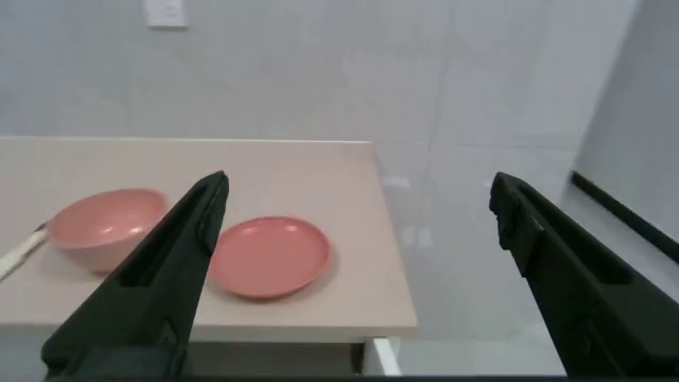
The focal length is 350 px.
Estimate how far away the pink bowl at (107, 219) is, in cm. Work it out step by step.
Actual size ≈ 13.3 cm
Opposite edges: (70, 257), (137, 189)
Apparent size = sqrt((137 - 70)^2 + (257 - 189)^2) = 95 px
Depth = focal length * actual size / apparent size = 350 * 13.3 / 95 = 49.0 cm
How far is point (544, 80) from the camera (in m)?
0.830
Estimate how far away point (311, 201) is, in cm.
62.4
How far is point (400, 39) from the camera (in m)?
0.790
